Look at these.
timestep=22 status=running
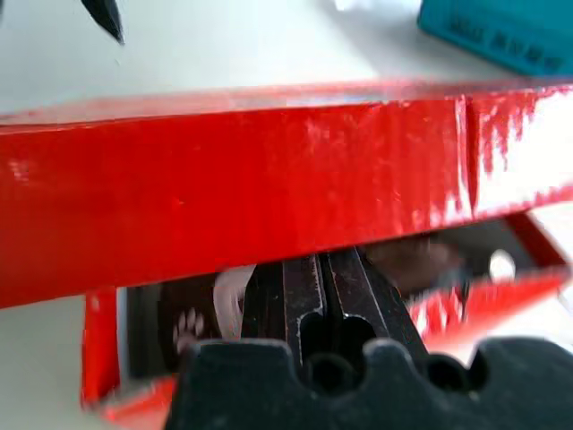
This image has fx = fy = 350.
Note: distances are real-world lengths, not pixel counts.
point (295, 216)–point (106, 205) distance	4 cm.
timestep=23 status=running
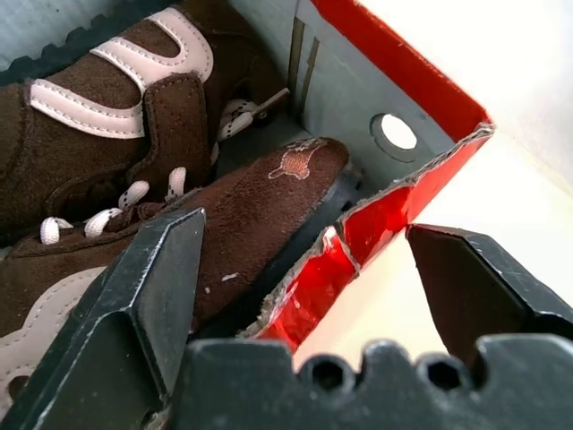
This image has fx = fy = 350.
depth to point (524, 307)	6 cm.
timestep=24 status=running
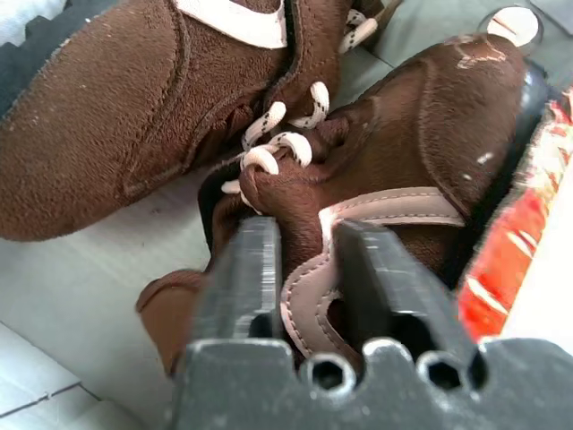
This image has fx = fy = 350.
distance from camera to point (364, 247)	8 cm.
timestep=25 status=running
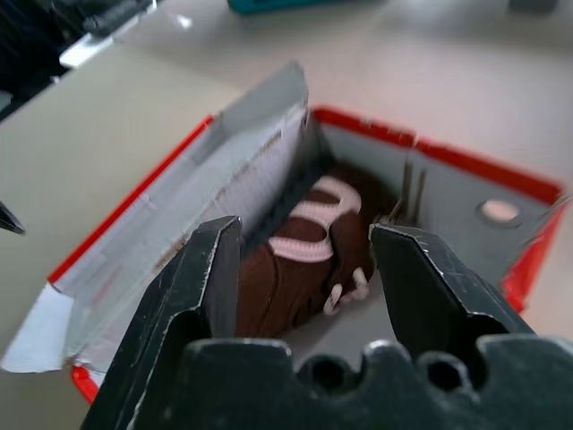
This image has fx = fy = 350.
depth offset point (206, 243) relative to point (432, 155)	-10 cm.
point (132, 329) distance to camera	6 cm.
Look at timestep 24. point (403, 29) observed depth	16 cm.
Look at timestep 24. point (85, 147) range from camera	9 cm.
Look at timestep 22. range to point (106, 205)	7 cm.
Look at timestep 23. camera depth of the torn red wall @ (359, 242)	9 cm.
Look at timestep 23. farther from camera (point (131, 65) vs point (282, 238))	Point (131, 65).
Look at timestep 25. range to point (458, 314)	6 cm.
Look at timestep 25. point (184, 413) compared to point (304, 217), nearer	Point (184, 413).
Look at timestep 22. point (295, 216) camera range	7 cm.
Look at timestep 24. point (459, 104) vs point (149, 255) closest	Point (459, 104).
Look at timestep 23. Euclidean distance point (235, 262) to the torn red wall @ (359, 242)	3 cm.
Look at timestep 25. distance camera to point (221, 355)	6 cm.
